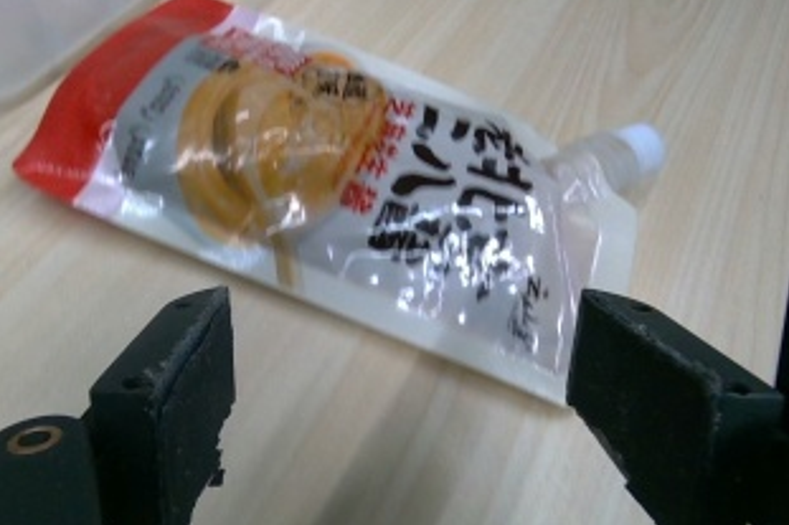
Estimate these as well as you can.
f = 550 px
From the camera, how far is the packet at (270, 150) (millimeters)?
145 mm

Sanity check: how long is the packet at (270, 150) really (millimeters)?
164 mm

